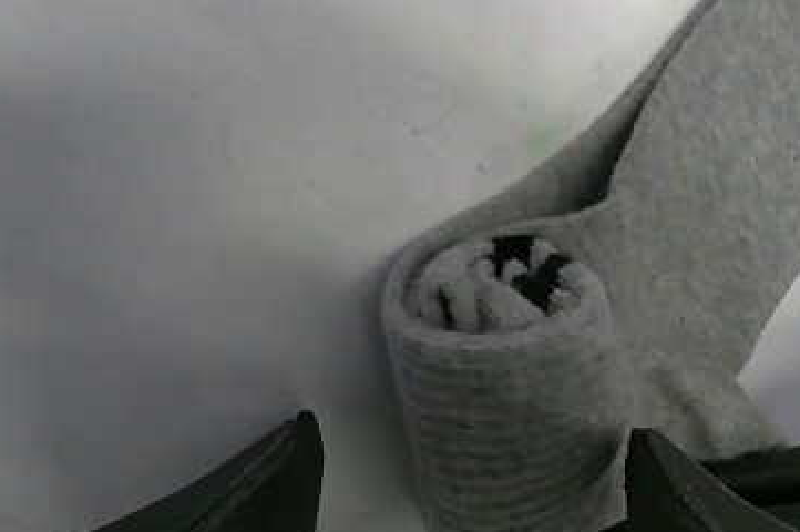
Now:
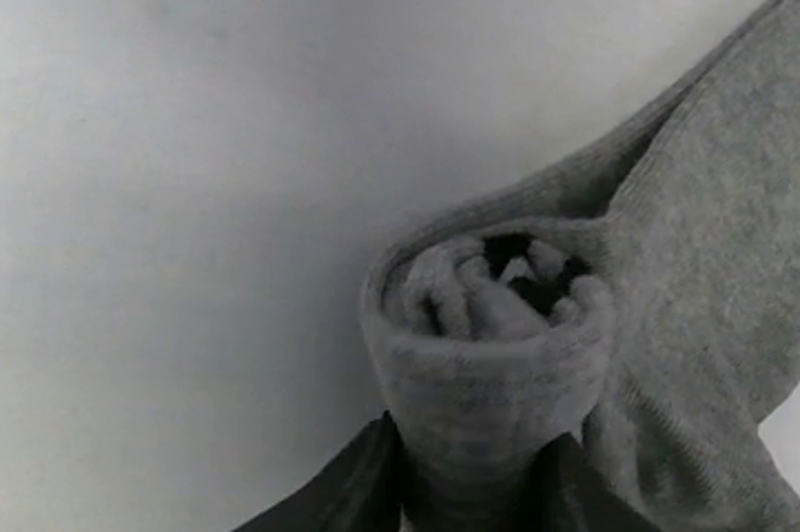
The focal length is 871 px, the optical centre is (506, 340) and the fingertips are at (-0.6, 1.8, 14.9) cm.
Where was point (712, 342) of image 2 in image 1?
[686, 313]
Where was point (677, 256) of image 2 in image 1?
[655, 233]
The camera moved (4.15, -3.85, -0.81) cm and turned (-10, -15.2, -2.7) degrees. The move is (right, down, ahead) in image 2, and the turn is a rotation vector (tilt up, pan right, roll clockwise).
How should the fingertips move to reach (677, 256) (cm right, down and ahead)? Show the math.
Match in image 1: (655, 233)
Lens distortion: small
Corrected for the turn = (655, 233) rotated by (10, 15.2, 2.7) degrees = (932, 70)
Shift in x = 932 − 677 = 255 px
Pixels from centre = 932 − 506 = 426 px
Depth = (focal length × move right − pixels from centre × move ahead) ÷ shift = (871 × 4.15 − 426 × (-0.81)) ÷ 255 = (3614.65 − (-345.06)) ÷ 255 = 3959.71 ÷ 255 = 15.5 cm
Right of the camera = (x − centre x) × depth ÷ focal length = (677 − 506) × 15.5 ÷ 871 = 3.0 cm
Down from the camera = (y − centre y) × depth ÷ focal length = (256 − 340) × 15.5 ÷ 871 = -1.5 cm
Offset = (right, down, depth) − fingertips = (3.0, -1.5, 15.5) − (-0.6, 1.8, 14.9) = (3.6, -3.3, 0.6) cm
Between the fingers? no
